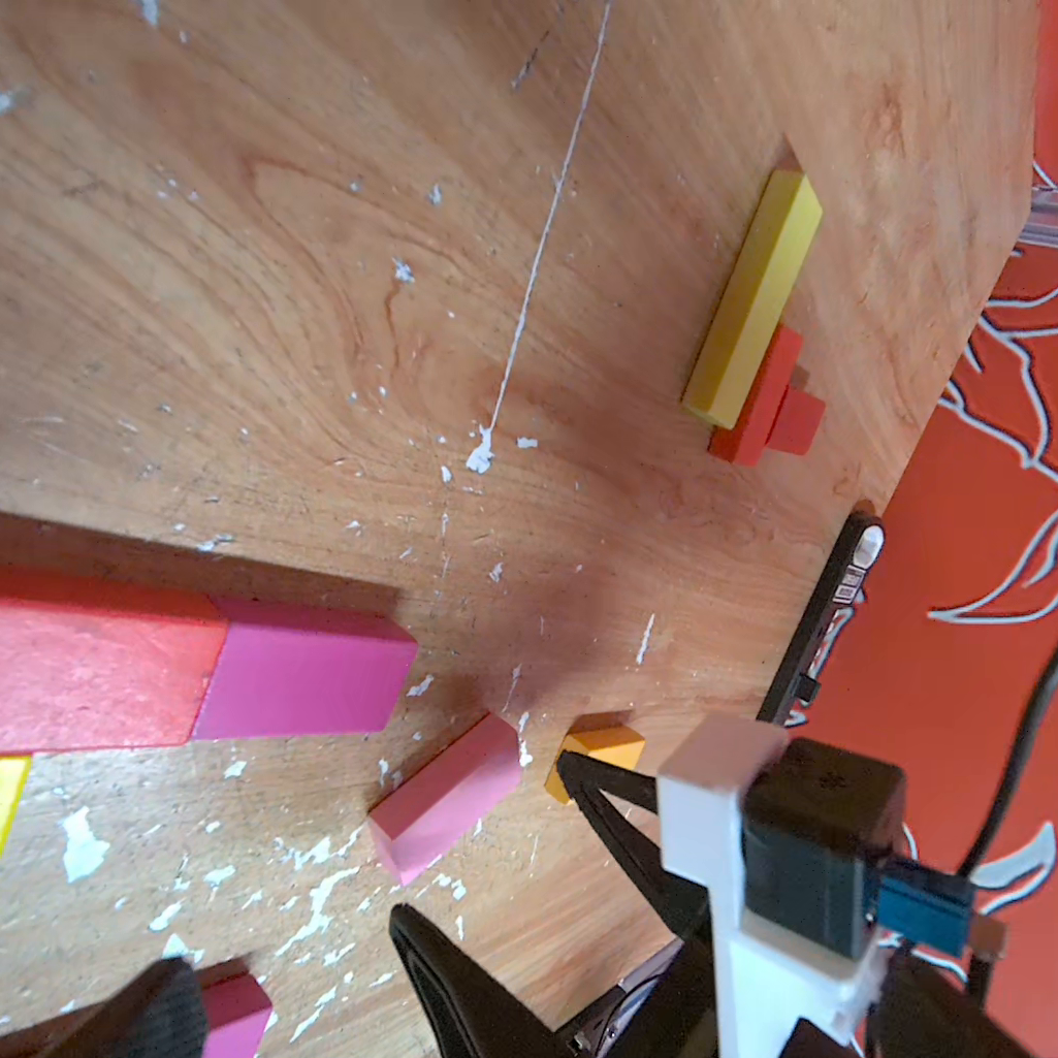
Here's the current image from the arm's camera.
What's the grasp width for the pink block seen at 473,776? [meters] Probably around 0.030 m.
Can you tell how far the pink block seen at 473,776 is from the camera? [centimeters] That's 25.8 cm.
